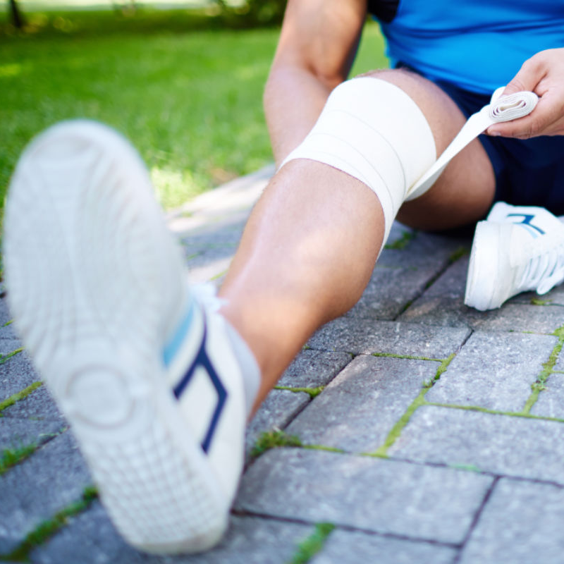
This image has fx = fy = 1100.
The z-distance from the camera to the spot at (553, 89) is 1099mm.
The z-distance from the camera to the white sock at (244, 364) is 903mm.
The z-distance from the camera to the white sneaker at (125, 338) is 802mm.
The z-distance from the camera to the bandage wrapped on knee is 1095mm.
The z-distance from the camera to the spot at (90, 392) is 808mm.
